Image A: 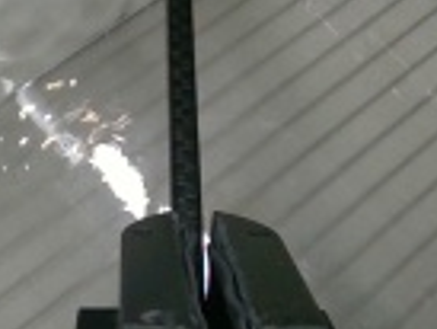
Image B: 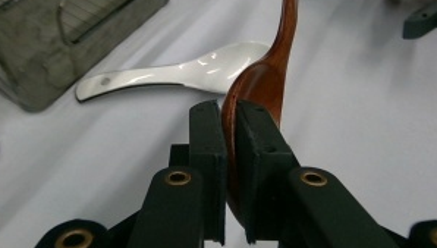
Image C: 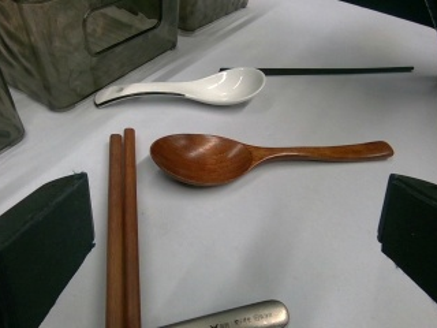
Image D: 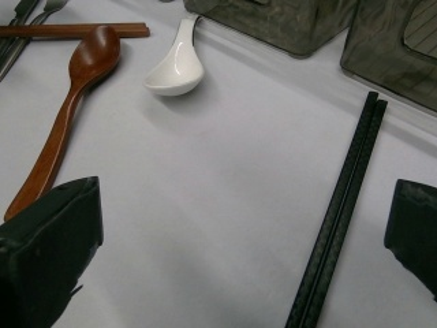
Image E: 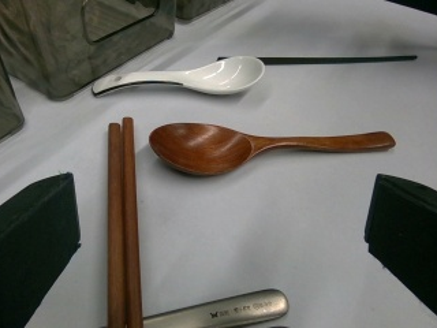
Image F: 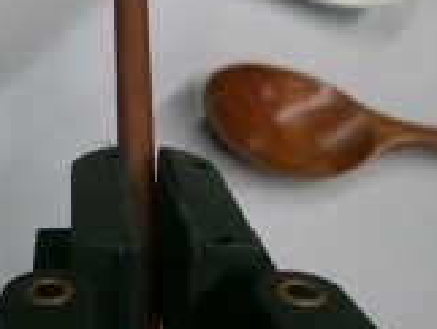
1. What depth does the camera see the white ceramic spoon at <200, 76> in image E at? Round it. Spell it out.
Twenty-four centimetres
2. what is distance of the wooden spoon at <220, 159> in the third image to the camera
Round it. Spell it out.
Nineteen centimetres
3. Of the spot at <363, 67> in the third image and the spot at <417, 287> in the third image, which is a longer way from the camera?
The spot at <363, 67> in the third image
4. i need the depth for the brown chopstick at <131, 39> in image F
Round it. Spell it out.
Ten centimetres
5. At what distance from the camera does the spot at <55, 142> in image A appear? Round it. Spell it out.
Twenty centimetres
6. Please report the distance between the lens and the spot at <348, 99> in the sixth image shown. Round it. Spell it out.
Twenty-two centimetres
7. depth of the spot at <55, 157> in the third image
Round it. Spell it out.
Eighteen centimetres
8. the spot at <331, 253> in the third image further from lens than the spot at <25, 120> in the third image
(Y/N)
N
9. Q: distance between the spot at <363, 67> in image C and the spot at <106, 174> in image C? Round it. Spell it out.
Thirty-one centimetres
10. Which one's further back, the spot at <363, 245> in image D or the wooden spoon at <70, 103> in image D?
The wooden spoon at <70, 103> in image D
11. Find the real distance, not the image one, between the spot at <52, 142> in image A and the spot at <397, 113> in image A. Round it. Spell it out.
Ten centimetres
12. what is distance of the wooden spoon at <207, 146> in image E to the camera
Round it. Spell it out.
Eighteen centimetres
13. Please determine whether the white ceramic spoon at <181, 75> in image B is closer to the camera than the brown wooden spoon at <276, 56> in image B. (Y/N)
N
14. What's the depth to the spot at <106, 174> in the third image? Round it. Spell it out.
Eighteen centimetres
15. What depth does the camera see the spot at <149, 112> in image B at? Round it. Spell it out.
Twenty centimetres
